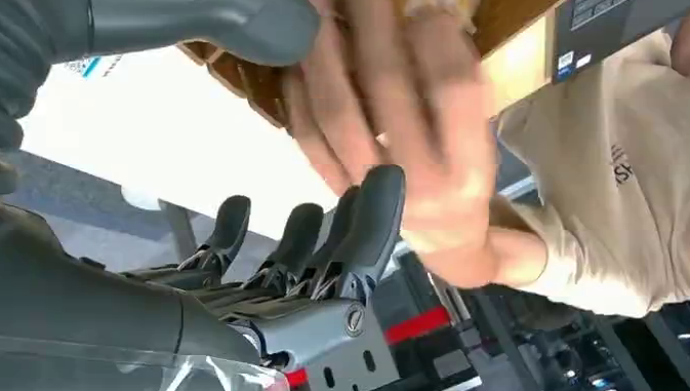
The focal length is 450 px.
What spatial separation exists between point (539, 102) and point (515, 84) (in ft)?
0.72

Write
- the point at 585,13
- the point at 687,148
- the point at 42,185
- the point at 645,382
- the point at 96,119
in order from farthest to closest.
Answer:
1. the point at 645,382
2. the point at 42,185
3. the point at 687,148
4. the point at 585,13
5. the point at 96,119

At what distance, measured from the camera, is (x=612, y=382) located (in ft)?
10.23

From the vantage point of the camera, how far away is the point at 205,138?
15.69 inches

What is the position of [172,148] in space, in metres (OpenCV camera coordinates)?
(-0.155, -0.042, 0.390)

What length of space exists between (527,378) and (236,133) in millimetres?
3516

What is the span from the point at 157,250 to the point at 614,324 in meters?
3.12

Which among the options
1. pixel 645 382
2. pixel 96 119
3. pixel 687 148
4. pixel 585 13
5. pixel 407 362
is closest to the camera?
pixel 96 119

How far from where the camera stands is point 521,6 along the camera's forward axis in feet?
0.67

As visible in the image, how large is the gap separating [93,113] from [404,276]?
3.66m

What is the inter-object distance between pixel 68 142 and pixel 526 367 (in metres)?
3.63

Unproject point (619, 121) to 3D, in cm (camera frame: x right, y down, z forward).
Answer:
(39.3, -10.6, 65.8)

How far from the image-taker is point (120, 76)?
288mm

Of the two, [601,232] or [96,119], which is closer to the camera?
[96,119]

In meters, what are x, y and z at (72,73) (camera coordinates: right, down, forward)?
(-0.171, -0.076, 0.266)

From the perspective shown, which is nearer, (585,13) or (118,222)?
(585,13)

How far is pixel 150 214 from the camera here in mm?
1837

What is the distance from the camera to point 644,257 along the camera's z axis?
2.054 ft

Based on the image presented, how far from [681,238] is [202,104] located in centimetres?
63.5

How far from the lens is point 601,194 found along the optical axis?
63.1 centimetres

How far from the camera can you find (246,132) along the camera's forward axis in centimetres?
41.8

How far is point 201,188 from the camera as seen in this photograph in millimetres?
468

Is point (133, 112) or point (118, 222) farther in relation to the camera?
point (118, 222)
